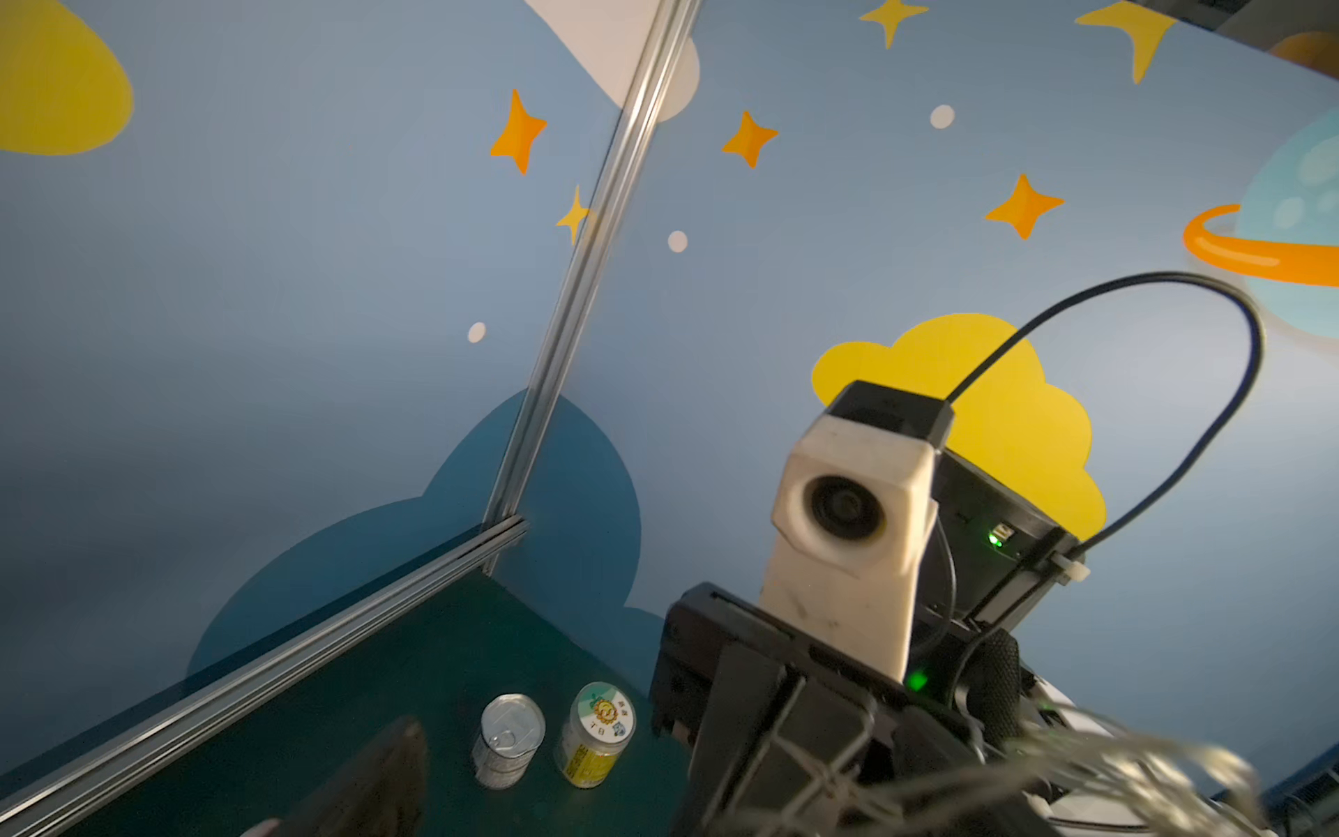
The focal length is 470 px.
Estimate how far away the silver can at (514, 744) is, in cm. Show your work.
Physical size ≈ 6.6 cm
Endpoints: (478, 733), (535, 750)
Apparent size = √((535 − 478)² + (750 − 733)²) = 59 px
Distance from the camera = focal length × physical size / apparent size = 470 × 6.6 / 59 = 52.6 cm
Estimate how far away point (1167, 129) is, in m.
0.436
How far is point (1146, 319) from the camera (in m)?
0.468
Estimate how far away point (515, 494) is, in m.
0.747
